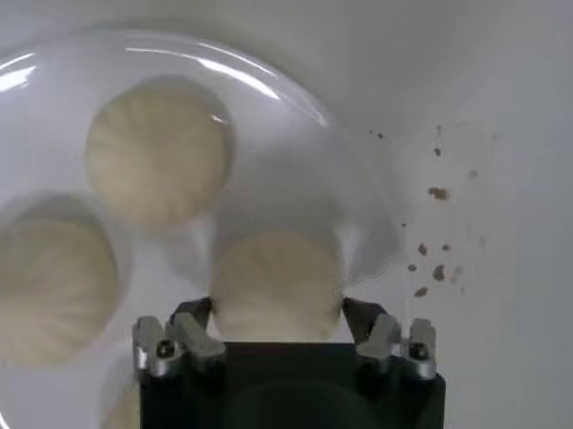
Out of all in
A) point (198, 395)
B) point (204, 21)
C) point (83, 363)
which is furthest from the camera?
point (204, 21)

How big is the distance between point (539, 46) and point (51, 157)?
34.8 centimetres

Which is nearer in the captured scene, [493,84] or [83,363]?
[83,363]

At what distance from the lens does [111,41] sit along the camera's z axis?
0.698 ft

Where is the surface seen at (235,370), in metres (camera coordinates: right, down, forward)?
(-0.020, 0.060, 0.146)

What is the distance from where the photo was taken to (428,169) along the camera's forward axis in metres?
0.27

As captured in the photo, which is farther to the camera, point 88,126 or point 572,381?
point 572,381

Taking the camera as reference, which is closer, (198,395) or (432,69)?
(198,395)

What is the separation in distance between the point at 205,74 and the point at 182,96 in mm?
19

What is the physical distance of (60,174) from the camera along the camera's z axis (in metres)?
0.22

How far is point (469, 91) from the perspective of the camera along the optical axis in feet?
0.93

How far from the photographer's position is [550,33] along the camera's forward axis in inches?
11.69

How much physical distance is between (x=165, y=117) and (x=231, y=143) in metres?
0.04

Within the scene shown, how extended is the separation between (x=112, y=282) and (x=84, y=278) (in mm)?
17

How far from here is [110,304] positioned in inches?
8.56

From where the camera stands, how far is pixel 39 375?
214 millimetres

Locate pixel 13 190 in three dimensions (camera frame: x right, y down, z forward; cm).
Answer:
(-16.1, -1.4, 21.3)

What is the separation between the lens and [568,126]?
0.969 ft

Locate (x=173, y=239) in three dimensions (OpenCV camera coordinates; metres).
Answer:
(-0.071, 0.016, 0.234)

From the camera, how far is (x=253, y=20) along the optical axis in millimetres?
256

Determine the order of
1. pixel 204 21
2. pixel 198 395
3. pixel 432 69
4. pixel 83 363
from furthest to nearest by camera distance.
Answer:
pixel 432 69 → pixel 204 21 → pixel 83 363 → pixel 198 395

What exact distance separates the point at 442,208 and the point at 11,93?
0.28 metres

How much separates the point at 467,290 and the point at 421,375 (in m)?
0.15
